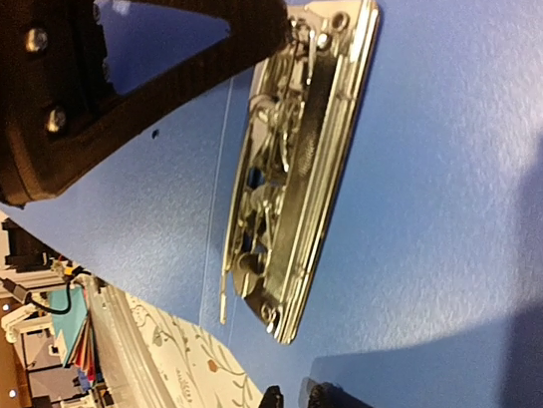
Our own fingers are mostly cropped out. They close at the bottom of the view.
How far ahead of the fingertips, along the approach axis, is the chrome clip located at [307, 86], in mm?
28
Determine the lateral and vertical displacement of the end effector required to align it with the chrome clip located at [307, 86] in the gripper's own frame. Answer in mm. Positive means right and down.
3, -84
